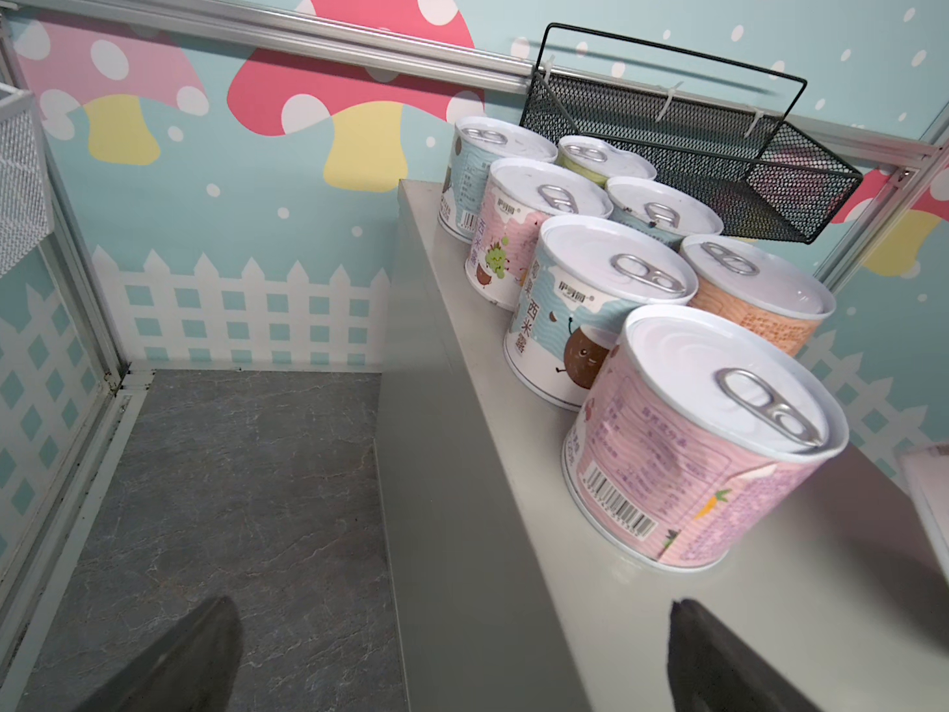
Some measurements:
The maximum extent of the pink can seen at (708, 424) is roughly 3.7 inches.
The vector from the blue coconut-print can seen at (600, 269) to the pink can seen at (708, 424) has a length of 3.5 inches.
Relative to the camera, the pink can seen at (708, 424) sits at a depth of 4.9 inches.
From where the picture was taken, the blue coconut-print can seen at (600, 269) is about 7.5 inches away.
